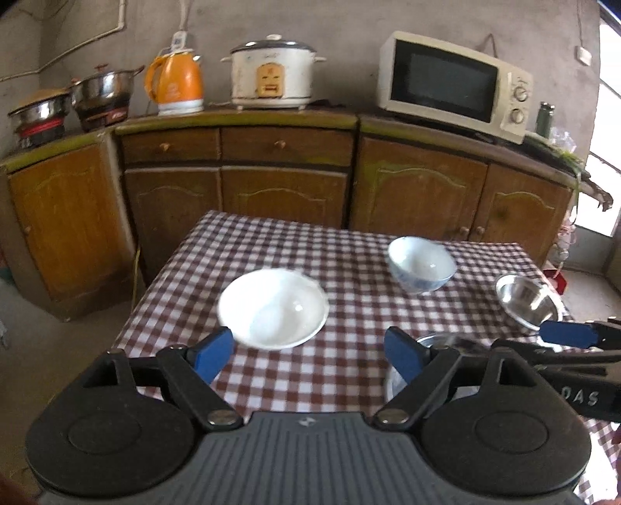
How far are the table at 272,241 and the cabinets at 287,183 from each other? That's roughly 25 centimetres.
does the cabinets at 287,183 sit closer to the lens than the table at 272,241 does no
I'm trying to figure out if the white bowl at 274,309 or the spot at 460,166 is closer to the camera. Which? The white bowl at 274,309.
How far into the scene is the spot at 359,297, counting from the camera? I'd say 49 centimetres.
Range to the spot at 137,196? 85 centimetres from the camera.
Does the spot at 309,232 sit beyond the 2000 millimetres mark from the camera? no
